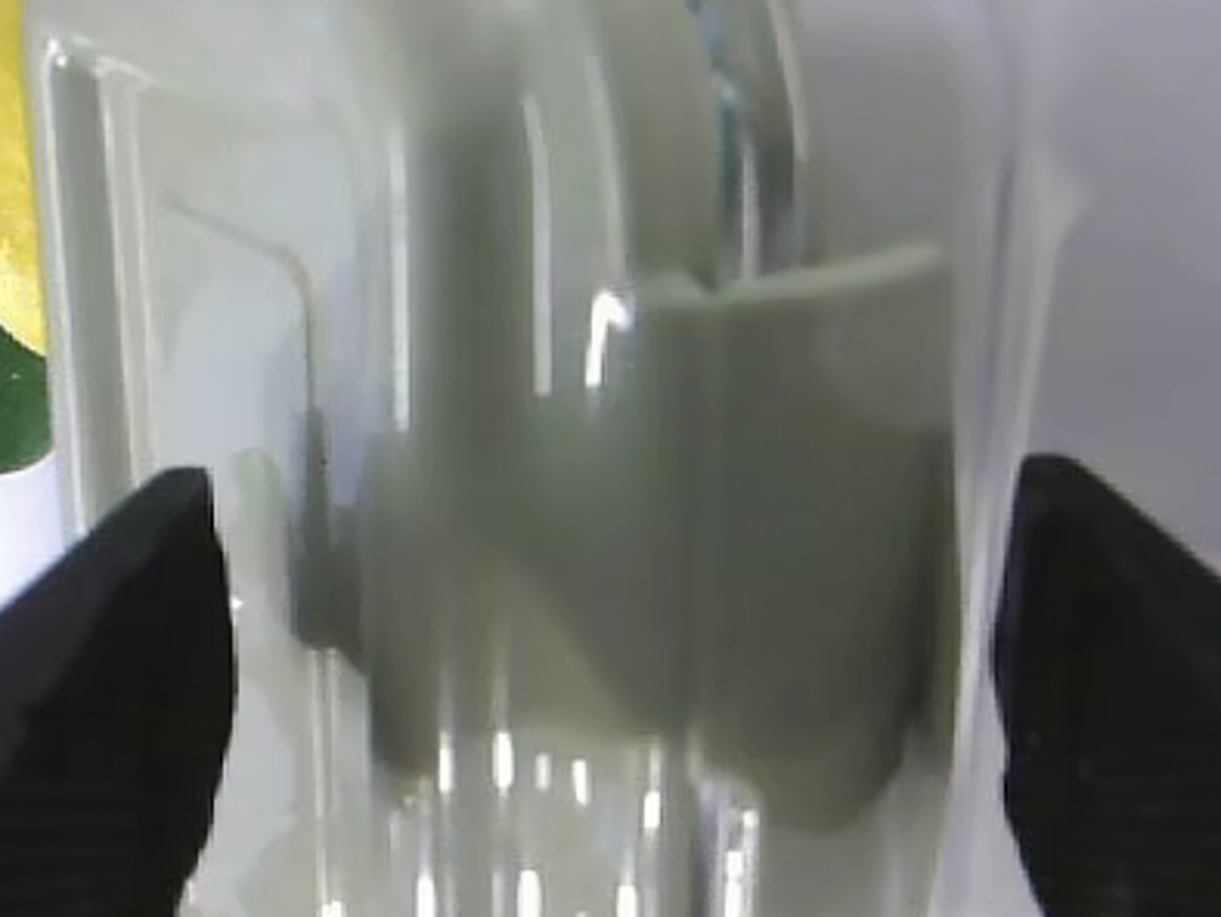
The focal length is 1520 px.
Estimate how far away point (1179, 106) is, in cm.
12.1
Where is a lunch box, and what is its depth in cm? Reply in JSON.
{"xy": [515, 181], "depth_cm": 9.1}
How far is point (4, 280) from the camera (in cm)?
24.0
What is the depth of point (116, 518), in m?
0.108
